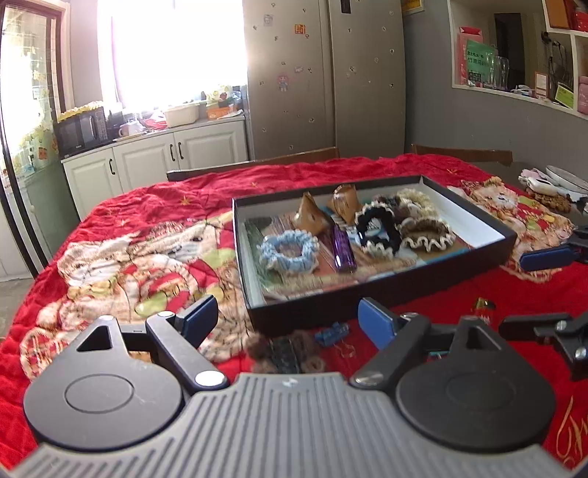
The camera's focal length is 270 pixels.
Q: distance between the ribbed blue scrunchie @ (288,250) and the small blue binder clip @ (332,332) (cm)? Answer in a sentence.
The vector from the ribbed blue scrunchie @ (288,250) to the small blue binder clip @ (332,332) has a length of 11.6 centimetres.
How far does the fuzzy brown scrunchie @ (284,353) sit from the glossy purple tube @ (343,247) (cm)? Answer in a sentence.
distance from the glossy purple tube @ (343,247) to the fuzzy brown scrunchie @ (284,353) is roughly 15.1 centimetres
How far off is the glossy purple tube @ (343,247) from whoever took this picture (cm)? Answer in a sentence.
The glossy purple tube @ (343,247) appears at a camera distance of 29.7 centimetres.
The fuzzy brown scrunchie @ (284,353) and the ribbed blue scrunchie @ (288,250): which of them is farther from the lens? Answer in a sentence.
Of the fuzzy brown scrunchie @ (284,353) and the ribbed blue scrunchie @ (288,250), the more remote from the camera is the ribbed blue scrunchie.
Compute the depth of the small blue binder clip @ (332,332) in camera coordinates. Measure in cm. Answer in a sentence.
From the lens, the small blue binder clip @ (332,332) is about 20.9 centimetres away.
